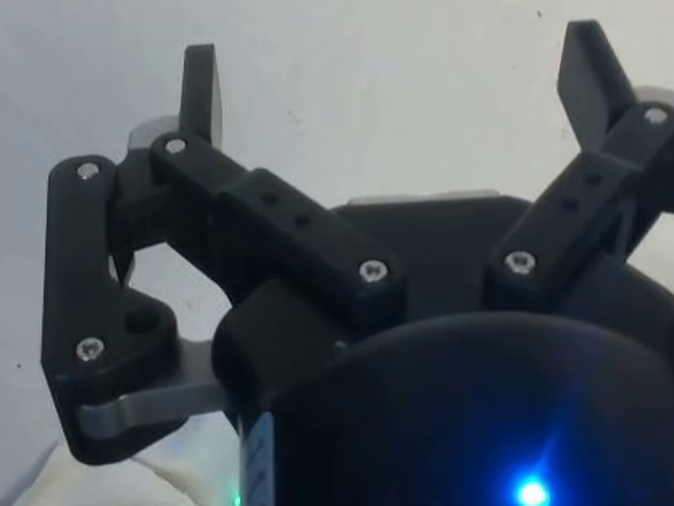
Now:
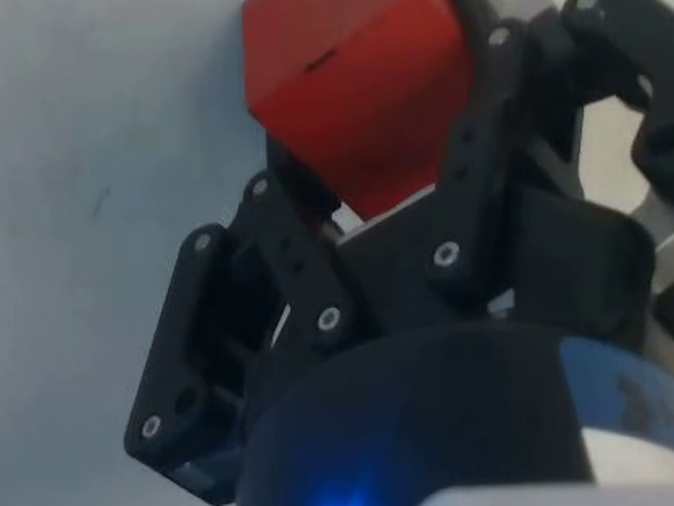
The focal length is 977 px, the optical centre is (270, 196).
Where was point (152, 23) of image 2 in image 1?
out of view
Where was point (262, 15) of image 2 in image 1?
out of view
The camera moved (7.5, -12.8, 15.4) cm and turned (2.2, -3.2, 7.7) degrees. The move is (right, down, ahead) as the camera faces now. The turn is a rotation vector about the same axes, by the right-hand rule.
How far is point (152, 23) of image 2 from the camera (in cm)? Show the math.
Same point in image 1: out of view, so can't triangulate
Depth ~ 26.5 cm
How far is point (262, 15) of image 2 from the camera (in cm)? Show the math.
Same point in image 1: out of view, so can't triangulate
Depth ~ 25.5 cm
